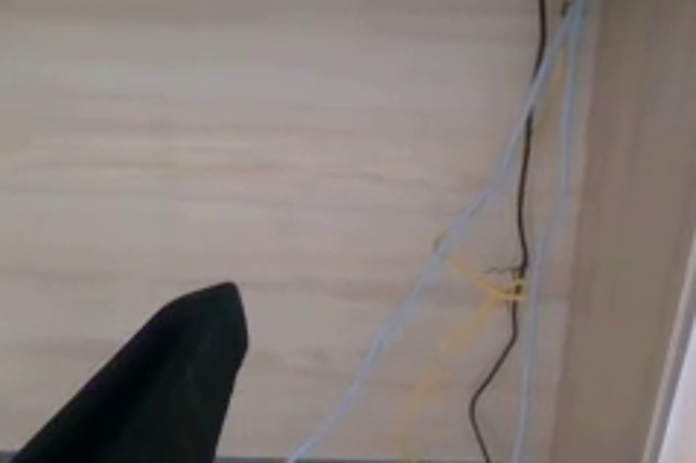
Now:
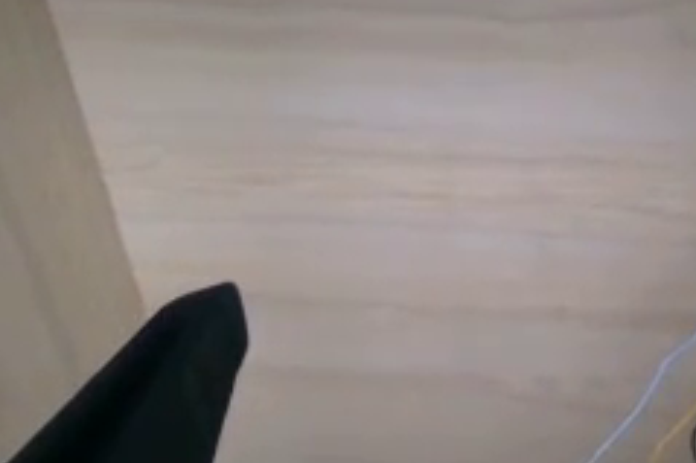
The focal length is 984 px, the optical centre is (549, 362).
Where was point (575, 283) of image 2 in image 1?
[320, 254]
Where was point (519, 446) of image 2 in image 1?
[308, 421]
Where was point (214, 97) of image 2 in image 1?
out of view
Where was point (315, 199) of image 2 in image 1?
[39, 168]
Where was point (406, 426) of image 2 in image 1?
hidden
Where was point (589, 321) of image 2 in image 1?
[344, 292]
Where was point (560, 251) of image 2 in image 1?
[297, 221]
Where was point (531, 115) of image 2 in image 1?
[232, 81]
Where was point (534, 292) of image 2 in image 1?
[281, 263]
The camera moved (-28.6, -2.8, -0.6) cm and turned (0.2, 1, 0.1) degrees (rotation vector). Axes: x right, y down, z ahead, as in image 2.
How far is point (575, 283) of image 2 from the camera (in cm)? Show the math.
In image 1: (320, 254)
Lens distortion: small
With the camera's turn undone = (320, 254) rotated by (-0.2, -1, -0.1) degrees = (302, 257)
Parallax in x = 302 - 575 = -273 px
Pixels from centre = 302 - 549 = -247 px
Depth = (focal length * move right - pixels from centre * move ahead) / parallax = (984 * (-28.6) - (-247) * (-0.6)) / (-273) = (-28142.4 - 148.2) / (-273) = -28290.6 / (-273) = 103.6 cm
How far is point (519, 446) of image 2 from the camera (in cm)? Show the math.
In image 1: (308, 421)
Lens distortion: small
With the camera's turn undone = (308, 421) rotated by (-0.2, -1, -0.1) degrees = (290, 425)
Parallax in x = 290 - 519 = -229 px
Pixels from centre = 290 - 549 = -259 px
Depth = (focal length * move right - pixels from centre * move ahead) / parallax = (984 * (-28.6) - (-259) * (-0.6)) / (-229) = (-28142.4 - 155.4) / (-229) = -28297.8 / (-229) = 123.6 cm
